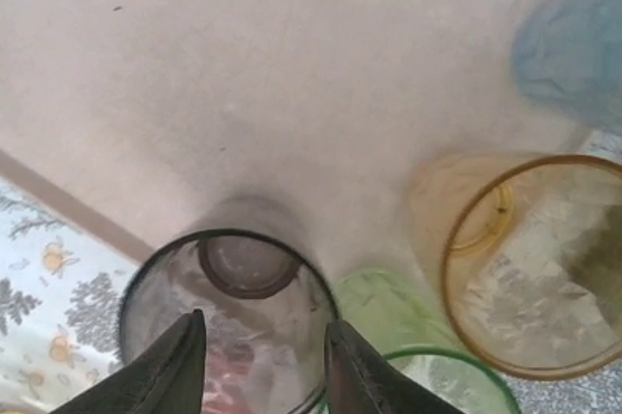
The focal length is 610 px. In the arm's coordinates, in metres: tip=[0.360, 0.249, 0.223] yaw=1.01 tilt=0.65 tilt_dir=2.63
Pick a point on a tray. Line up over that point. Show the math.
Tray: at (162, 55)
Spot straight below the gripper: (281, 205)
Gap right in the image ≈ -0.065 m
Gap up in the image ≈ 0.082 m
Image right, in the arm's axes = (cos(yaw), sin(yaw)) = (cos(1.01), sin(1.01)) = (0.532, 0.847)
Image up, in the arm's axes = (-sin(yaw), cos(yaw)) = (-0.847, 0.532)
Move = gap right × image right + gap up × image up = -0.065 × (0.532, 0.847) + 0.082 × (-0.847, 0.532) = (-0.104, -0.011) m
Goal = tip + move = (0.360, 0.249) + (-0.104, -0.011) = (0.256, 0.238) m
Length of the move = √((-0.104)² + (-0.011)²) = 0.105 m
Lined up before the move (within 0.02 m)? 0.105 ≥ 0.02, so no
